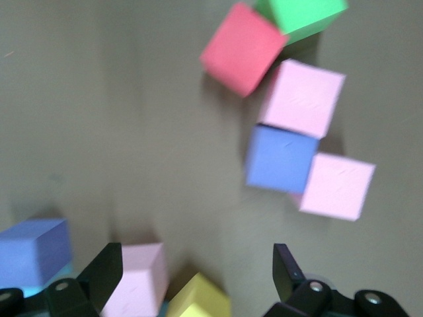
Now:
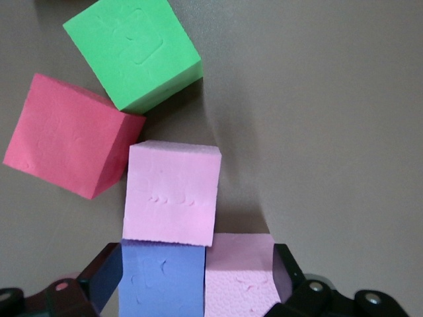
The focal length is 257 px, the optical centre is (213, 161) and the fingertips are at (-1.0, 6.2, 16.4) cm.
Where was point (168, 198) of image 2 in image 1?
[302, 99]
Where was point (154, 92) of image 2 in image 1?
[308, 26]
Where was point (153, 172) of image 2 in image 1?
[295, 80]
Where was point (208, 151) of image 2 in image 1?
[332, 73]
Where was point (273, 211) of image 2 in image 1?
[352, 140]
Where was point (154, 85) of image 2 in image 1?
[316, 19]
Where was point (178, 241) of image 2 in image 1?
[302, 130]
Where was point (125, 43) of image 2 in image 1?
out of view
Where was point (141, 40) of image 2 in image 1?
out of view
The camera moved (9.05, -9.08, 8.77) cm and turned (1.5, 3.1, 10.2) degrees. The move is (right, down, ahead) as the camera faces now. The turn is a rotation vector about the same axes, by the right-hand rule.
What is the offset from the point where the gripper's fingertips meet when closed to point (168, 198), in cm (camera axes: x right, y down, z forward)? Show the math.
In image 1: (302, 99)
Lens distortion: small
Corrected for the turn = (302, 99) rotated by (-1.5, -3.1, -10.2) degrees = (275, 94)
Disparity in x = 275 - 168 = 107 px
Pixels from centre = 275 - 213 = 62 px
Depth = (focal length × move right - pixels from centre × move ahead) / disparity = (257 × 9.05 - 62 × 8.77) / 107 = (2325.85 - 543.74) / 107 = 1782.11 / 107 = 16.7 cm
Right of the camera = (x - centre x) × depth / focal length = (168 - 213) × 16.7 / 257 = -2.9 cm
Down from the camera = (y - centre y) × depth / focal length = (198 - 161) × 16.7 / 257 = 2.4 cm
From the fingertips = (right, down, depth) - fingertips = (-2.9, 2.4, 16.7) - (-1.0, 6.2, 16.4) = (-1.9, -3.8, 0.3) cm
If I closed now, would that point be between the fingertips? no
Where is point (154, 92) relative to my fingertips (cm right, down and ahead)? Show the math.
In image 1: (308, 26)
Lens distortion: small
Corrected for the turn = (308, 26) rotated by (-1.5, -3.1, -10.2) degrees = (268, 23)
Disparity in x = 268 - 154 = 114 px
Pixels from centre = 268 - 213 = 55 px
Depth = (focal length × move right - pixels from centre × move ahead) / disparity = (257 × 9.05 - 55 × 8.77) / 114 = (2325.85 - 482.35) / 114 = 1843.5 / 114 = 16.2 cm
Right of the camera = (x - centre x) × depth / focal length = (154 - 213) × 16.2 / 257 = -3.7 cm
Down from the camera = (y - centre y) × depth / focal length = (92 - 161) × 16.2 / 257 = -4.3 cm
From the fingertips = (right, down, depth) - fingertips = (-3.7, -4.3, 16.2) - (-1.0, 6.2, 16.4) = (-2.7, -10.5, -0.2) cm
If I closed now, would that point be between the fingertips? no
